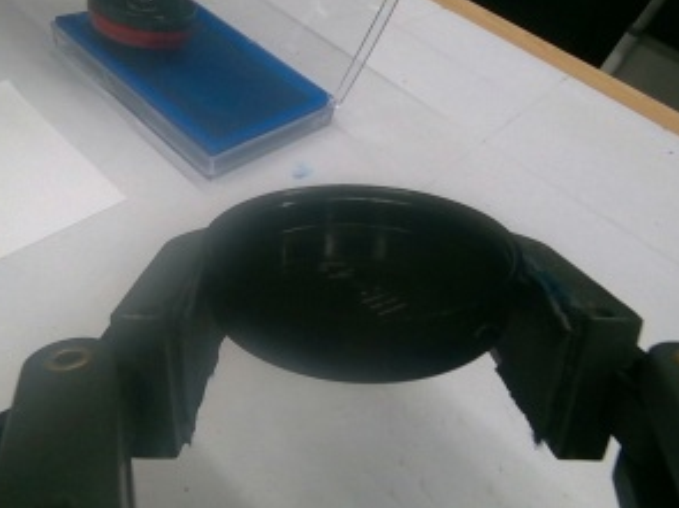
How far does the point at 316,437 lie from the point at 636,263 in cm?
19.8

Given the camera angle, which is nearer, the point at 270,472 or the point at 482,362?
the point at 270,472

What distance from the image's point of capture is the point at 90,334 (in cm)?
16.7

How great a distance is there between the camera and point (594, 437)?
7.6 centimetres

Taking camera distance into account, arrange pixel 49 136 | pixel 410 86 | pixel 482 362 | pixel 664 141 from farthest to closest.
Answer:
pixel 664 141
pixel 410 86
pixel 49 136
pixel 482 362

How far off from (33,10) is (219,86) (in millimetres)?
137

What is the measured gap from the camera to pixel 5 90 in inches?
9.28

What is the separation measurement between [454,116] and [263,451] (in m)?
0.242

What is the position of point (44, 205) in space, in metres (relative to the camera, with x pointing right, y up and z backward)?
(-0.121, 0.020, -0.197)

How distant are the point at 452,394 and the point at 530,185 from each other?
152mm

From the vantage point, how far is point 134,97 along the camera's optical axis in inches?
9.43

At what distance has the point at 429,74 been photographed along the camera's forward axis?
1.141 ft

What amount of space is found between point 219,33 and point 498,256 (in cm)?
26.2

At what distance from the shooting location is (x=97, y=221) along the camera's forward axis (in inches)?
7.82

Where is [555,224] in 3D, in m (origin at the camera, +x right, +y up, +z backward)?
(0.114, 0.016, -0.272)

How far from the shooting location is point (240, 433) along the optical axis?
159mm

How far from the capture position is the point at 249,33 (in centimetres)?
32.8

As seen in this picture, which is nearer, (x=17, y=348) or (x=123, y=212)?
(x=17, y=348)

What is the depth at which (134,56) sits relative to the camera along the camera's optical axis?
0.835ft

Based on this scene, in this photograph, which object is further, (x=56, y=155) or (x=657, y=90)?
(x=657, y=90)

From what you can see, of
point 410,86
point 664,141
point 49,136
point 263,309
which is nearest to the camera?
point 263,309

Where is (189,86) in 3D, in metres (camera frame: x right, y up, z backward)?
(-0.076, 0.085, -0.249)
